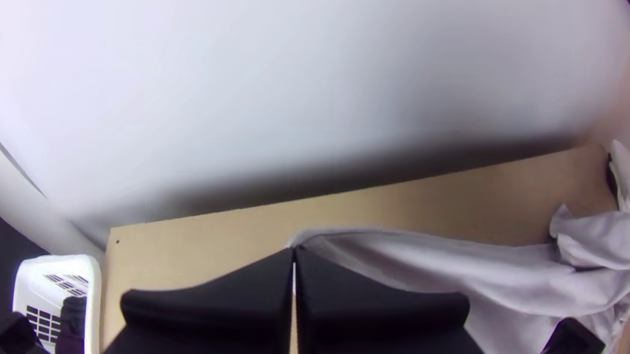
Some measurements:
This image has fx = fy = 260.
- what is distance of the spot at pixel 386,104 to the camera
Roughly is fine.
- Approximately 0.36 metres
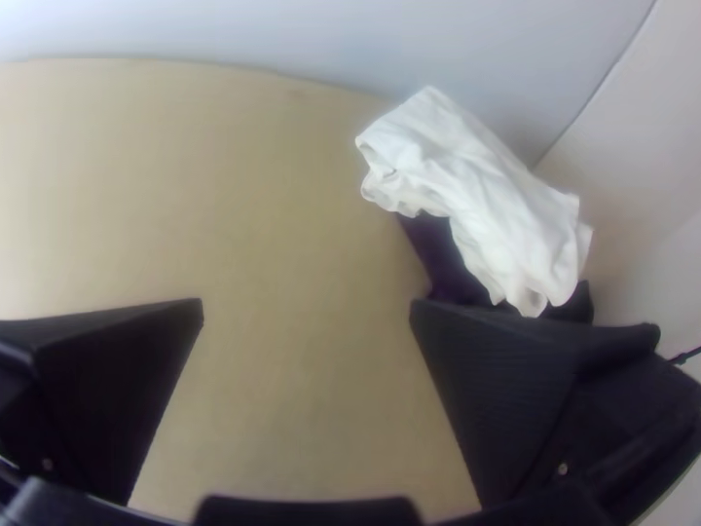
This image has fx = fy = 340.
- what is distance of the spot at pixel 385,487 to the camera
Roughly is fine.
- Approximately 0.28 metres
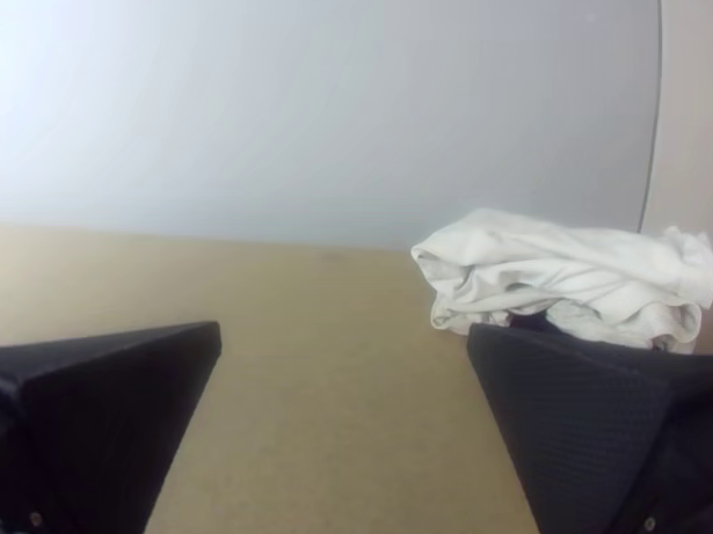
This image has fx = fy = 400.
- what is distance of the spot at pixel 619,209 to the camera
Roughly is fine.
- Approximately 0.65 metres
